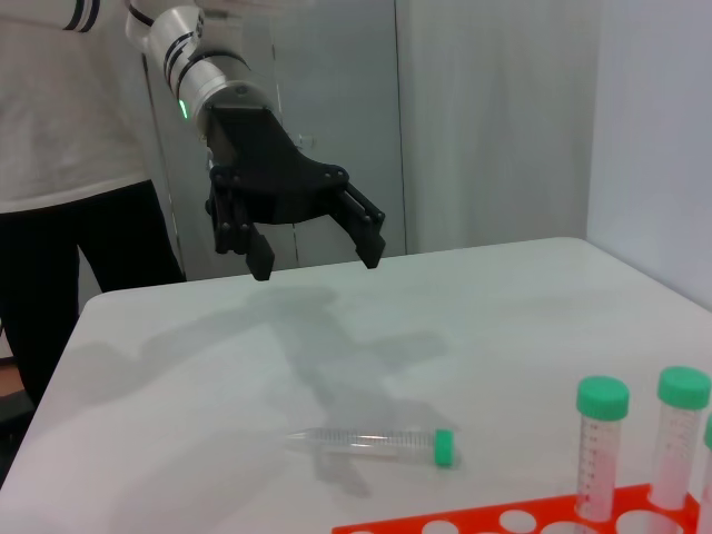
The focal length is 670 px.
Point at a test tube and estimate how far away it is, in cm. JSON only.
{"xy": [683, 388], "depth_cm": 30.0}
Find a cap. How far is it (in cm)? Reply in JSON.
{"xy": [604, 395], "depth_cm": 29.5}
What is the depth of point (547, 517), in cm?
33.2
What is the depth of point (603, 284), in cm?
74.4
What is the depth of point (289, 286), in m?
0.774
